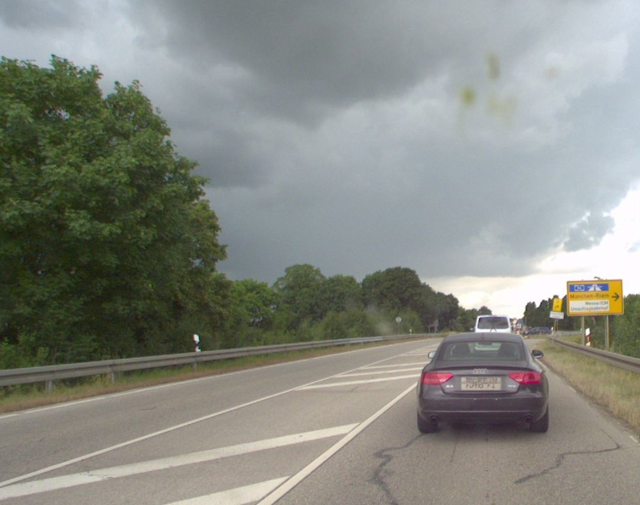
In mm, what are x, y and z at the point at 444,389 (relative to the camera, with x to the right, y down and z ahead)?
(1539, 1670, 6827)

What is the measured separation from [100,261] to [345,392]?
8503mm

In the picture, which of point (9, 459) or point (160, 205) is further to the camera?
point (160, 205)

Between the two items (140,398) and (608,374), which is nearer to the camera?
(608,374)

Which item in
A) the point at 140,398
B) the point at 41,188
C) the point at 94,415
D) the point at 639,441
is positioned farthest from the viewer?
the point at 41,188

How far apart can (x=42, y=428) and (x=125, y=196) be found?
30.2 feet

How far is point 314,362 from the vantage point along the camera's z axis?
24.5 metres

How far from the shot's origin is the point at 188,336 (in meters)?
24.0

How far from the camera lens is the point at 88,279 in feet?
63.4

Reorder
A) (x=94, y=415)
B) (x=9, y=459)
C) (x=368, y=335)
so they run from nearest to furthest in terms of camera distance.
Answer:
(x=9, y=459) → (x=94, y=415) → (x=368, y=335)

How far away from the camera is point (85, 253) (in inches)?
709

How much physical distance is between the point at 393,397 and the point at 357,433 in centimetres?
391

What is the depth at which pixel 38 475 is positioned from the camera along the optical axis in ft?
22.3

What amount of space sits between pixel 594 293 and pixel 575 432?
17.5 meters

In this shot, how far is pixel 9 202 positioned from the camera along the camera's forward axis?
16698 mm

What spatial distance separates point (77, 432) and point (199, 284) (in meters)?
18.8

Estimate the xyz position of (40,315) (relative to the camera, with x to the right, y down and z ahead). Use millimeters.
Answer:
(-6921, 1775, 17478)

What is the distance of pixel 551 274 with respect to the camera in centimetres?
2316

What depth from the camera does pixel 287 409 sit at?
10.6m

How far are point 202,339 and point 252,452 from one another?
17791 mm

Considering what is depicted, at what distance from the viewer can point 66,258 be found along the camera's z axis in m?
18.7

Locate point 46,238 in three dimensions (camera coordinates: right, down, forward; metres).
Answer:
(-6.63, -0.22, 17.34)

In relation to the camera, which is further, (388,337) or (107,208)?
(388,337)
